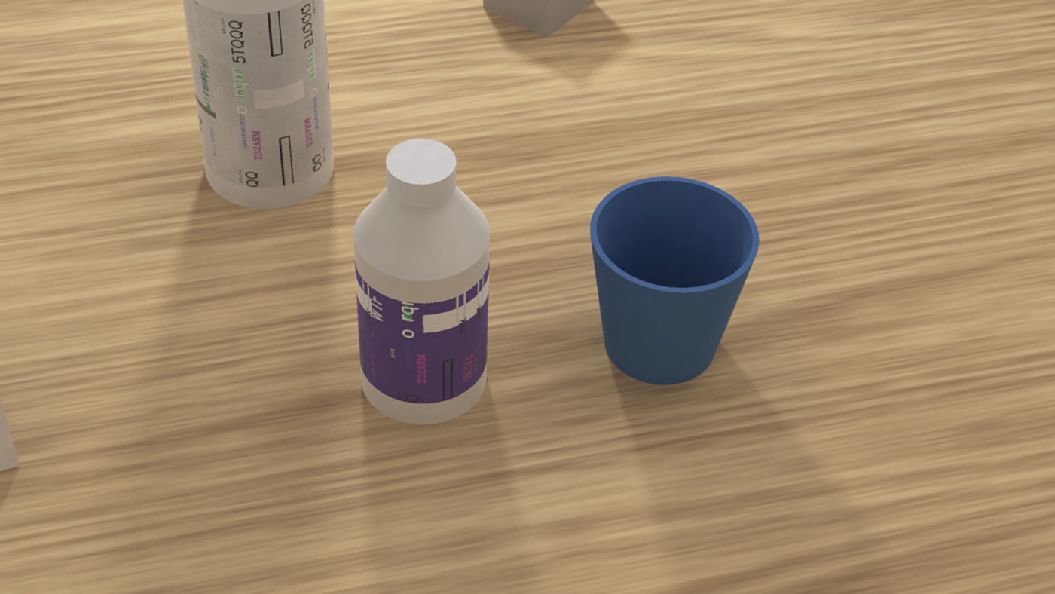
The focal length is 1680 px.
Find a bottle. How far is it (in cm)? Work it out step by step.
Position in the image: (422, 289)
Endpoints: (356, 281), (488, 281)
Apparent span = 488 - 356 = 132 px
True span ≈ 5.9 cm
Distance = focal length · true span / apparent span = 1680 · 5.9 / 132 = 75.1 cm
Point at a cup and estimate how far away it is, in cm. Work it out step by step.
Position in the image: (669, 253)
Endpoints: (618, 368), (697, 180)
Apparent span = √((697 - 618)² + (368 - 180)²) = 204 px
True span ≈ 9.8 cm
Distance = focal length · true span / apparent span = 1680 · 9.8 / 204 = 80.7 cm
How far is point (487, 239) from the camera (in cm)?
74.6
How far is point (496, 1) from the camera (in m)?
1.022
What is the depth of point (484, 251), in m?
0.743
